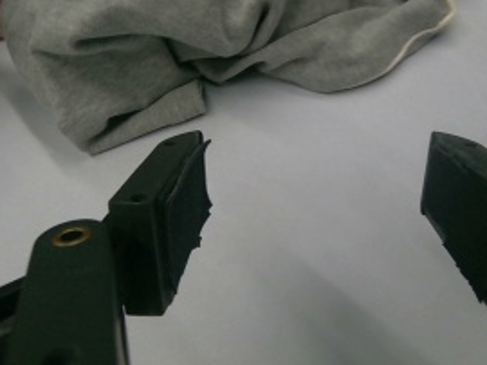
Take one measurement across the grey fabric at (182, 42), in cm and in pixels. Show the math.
True span: about 22.8 cm
Opposite edges: (8, 42), (424, 42)
Span in pixels = 424 - 8 = 416 px
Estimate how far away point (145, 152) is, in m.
0.195
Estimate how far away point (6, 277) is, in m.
0.156
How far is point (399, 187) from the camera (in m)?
0.160
